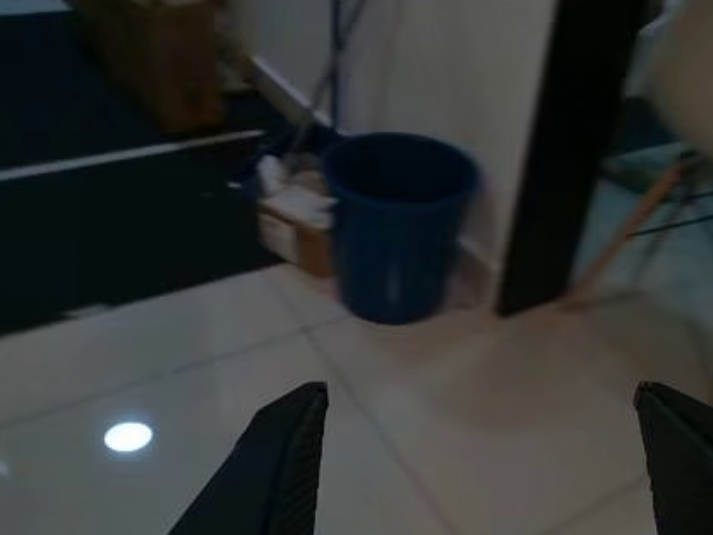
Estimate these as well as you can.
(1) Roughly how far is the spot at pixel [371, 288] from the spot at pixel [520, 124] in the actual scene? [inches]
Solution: roughly 13.9 inches
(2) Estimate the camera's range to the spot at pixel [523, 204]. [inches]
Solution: roughly 43.8 inches
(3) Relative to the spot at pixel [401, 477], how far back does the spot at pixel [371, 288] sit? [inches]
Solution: roughly 8.4 inches
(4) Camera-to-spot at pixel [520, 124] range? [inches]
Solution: roughly 41.8 inches
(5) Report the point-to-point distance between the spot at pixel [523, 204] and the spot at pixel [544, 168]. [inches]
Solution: roughly 2.5 inches
